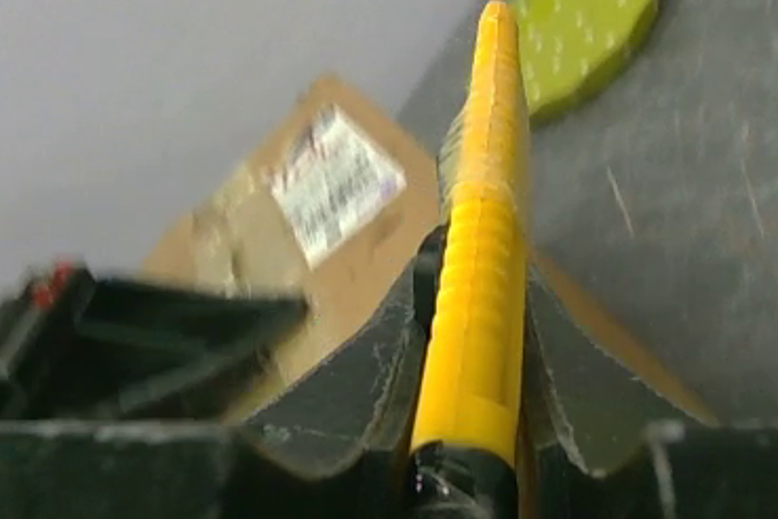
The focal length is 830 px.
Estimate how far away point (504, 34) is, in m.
0.146
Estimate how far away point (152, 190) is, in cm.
80.0
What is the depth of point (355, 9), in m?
0.904
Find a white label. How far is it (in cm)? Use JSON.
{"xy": [332, 186], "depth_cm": 34.7}
